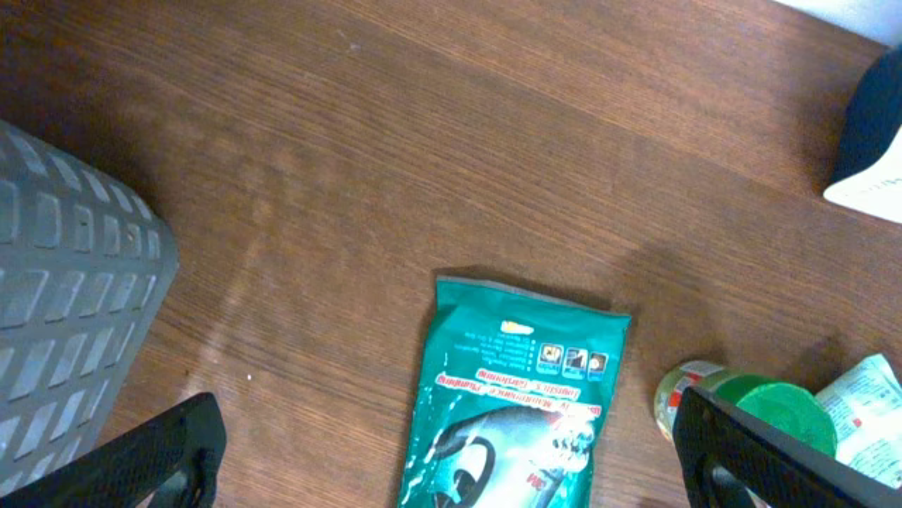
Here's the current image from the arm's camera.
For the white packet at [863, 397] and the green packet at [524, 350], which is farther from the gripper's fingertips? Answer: The white packet.
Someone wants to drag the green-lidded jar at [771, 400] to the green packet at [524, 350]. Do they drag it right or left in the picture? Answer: Left.
